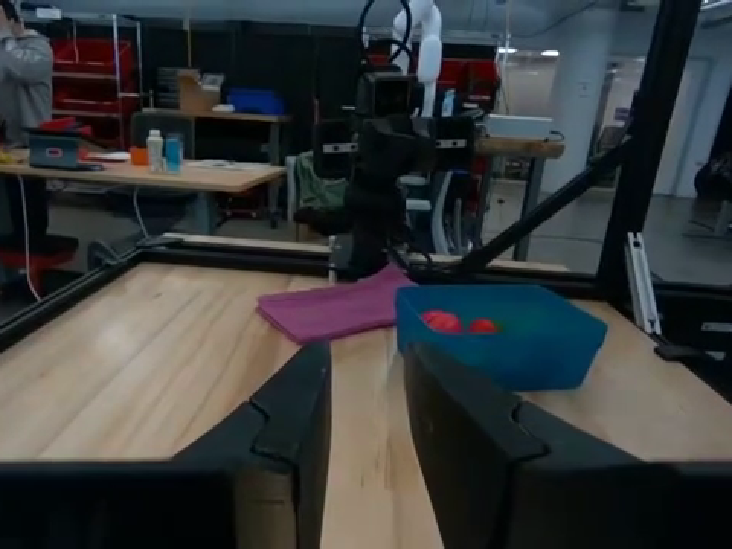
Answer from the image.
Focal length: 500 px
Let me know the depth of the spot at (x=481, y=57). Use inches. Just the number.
159.2

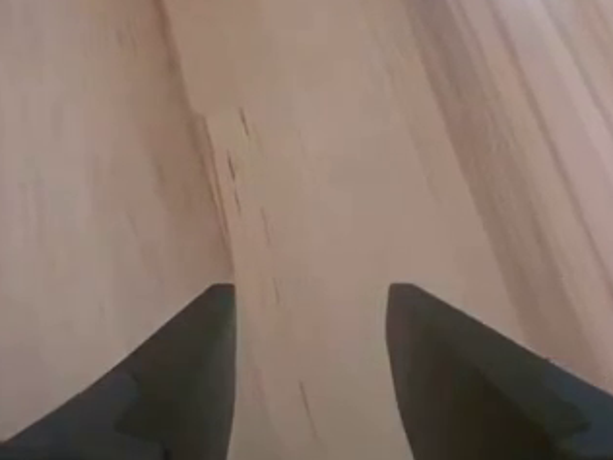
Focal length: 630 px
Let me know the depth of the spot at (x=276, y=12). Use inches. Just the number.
11.2

